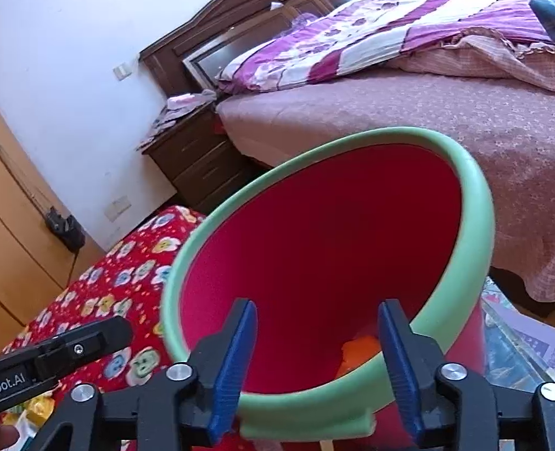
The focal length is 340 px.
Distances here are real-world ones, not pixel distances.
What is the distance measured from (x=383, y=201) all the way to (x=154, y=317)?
233 mm

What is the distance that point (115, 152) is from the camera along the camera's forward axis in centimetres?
187.6

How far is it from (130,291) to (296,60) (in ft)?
4.409

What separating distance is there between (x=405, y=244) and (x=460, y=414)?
0.911 ft

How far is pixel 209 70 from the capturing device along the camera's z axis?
1.818 metres

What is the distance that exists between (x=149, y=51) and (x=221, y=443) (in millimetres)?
2087

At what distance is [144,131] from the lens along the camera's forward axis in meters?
1.911

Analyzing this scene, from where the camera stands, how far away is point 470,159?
0.576ft

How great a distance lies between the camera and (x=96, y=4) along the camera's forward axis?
1525 millimetres

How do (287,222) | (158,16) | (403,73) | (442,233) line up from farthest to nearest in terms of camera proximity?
(158,16), (403,73), (287,222), (442,233)

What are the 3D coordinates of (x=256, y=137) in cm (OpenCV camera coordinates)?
(-9.1, -36.4, 137.4)

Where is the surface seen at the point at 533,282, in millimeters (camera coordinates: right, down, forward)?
(410, 96, 431)

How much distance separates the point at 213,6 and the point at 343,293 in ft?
6.759

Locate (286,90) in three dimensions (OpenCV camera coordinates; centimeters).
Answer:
(2.4, -50.7, 121.4)

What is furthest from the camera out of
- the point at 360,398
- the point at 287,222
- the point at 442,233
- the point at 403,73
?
the point at 403,73

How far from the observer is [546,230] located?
37.8 cm

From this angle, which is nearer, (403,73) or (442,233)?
(442,233)

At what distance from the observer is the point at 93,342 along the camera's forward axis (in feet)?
0.488

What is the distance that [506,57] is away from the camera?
41.7cm

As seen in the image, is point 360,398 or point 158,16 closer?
point 360,398

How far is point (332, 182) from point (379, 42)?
0.685 meters

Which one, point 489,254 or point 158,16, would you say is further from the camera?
point 158,16

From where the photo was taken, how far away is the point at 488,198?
153 millimetres
